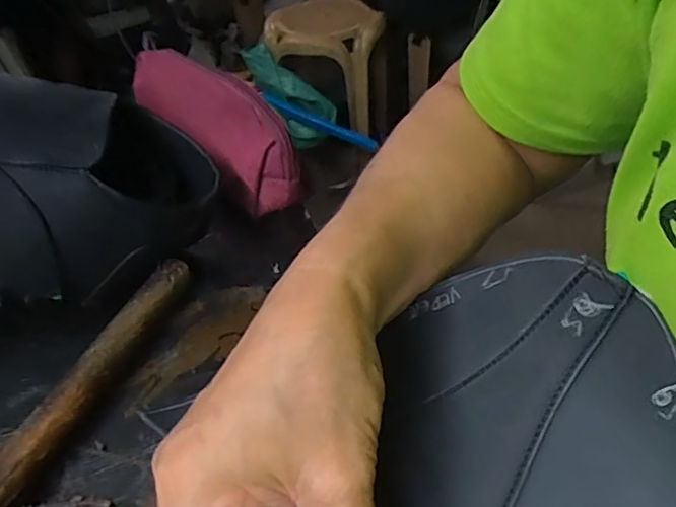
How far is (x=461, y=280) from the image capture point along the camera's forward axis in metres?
0.264

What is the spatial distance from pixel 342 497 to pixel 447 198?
150 mm

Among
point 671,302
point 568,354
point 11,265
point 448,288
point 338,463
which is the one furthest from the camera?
point 11,265

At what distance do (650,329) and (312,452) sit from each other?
0.422 feet

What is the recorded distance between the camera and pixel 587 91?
0.824 feet

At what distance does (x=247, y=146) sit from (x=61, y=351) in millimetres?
188

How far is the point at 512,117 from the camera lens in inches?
11.35

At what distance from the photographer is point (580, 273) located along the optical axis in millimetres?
228

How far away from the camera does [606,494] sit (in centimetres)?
19.0

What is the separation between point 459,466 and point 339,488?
0.067 m

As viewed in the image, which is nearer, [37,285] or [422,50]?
[37,285]

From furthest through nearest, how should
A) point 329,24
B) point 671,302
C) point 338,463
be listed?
point 329,24
point 671,302
point 338,463

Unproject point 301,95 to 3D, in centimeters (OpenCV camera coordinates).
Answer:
(-9.4, -41.2, 147.7)

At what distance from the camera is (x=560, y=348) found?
220mm

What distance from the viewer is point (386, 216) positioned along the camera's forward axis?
0.249 meters

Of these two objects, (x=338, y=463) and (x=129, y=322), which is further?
(x=129, y=322)

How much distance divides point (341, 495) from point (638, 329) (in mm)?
123

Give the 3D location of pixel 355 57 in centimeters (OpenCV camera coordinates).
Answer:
(4.5, -49.4, 142.2)

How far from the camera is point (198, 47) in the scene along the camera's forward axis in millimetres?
1598

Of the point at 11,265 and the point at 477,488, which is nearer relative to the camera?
the point at 477,488

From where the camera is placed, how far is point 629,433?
0.638ft

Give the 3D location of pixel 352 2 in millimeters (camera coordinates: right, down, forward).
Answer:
(40, -688, 1550)

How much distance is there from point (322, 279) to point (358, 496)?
7.3 centimetres
